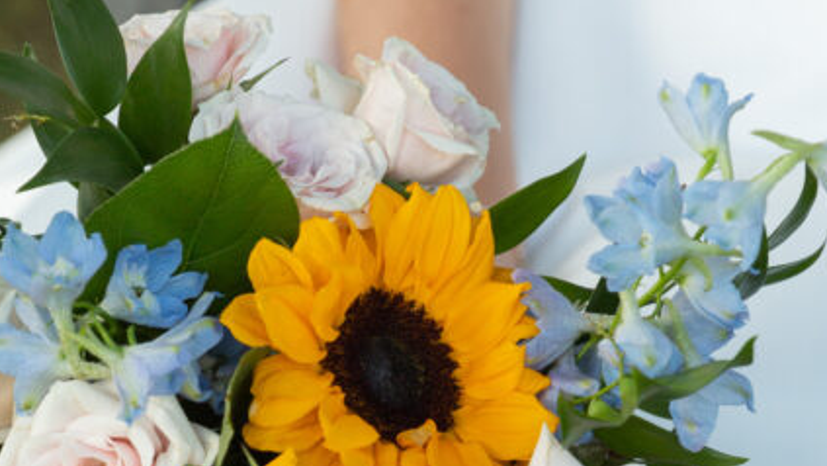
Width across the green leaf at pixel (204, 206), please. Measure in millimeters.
roughly 49 millimeters
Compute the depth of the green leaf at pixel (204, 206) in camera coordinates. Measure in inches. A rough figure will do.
roughly 39 inches
